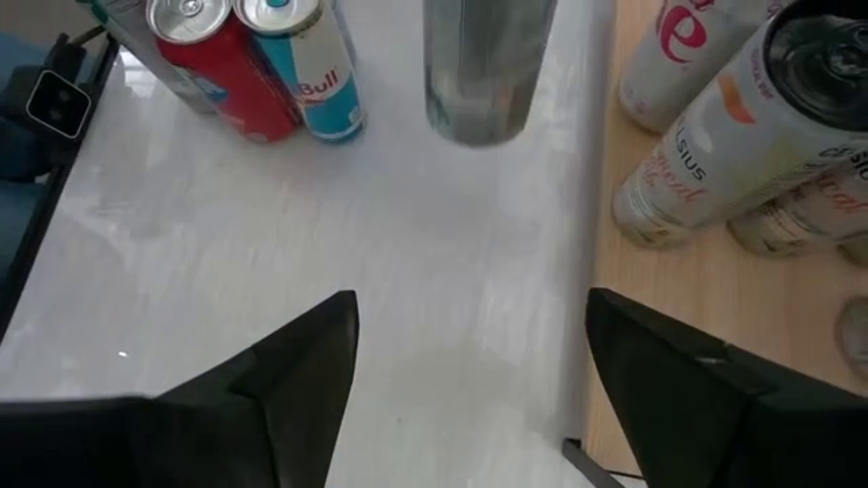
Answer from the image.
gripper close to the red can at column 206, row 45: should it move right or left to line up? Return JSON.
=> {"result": "left"}
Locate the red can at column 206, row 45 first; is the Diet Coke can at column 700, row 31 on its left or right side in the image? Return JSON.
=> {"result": "right"}
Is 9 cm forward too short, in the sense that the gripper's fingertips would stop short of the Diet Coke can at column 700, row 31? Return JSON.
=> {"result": true}
